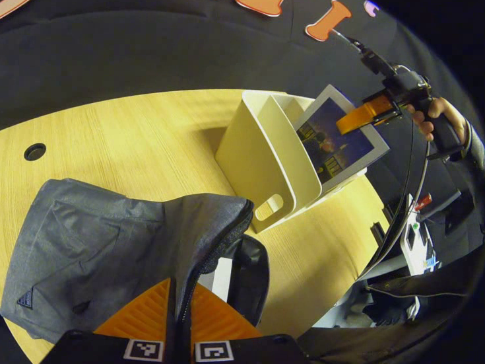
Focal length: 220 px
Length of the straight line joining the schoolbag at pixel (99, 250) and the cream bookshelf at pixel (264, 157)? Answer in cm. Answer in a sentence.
The actual distance between the schoolbag at pixel (99, 250) and the cream bookshelf at pixel (264, 157) is close to 31.8 centimeters.

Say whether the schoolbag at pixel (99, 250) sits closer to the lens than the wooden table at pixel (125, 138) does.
Yes.

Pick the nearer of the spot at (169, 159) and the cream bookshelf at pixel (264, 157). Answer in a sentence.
In this photo, of the spot at (169, 159) and the cream bookshelf at pixel (264, 157), the one closer to the camera is the cream bookshelf at pixel (264, 157).

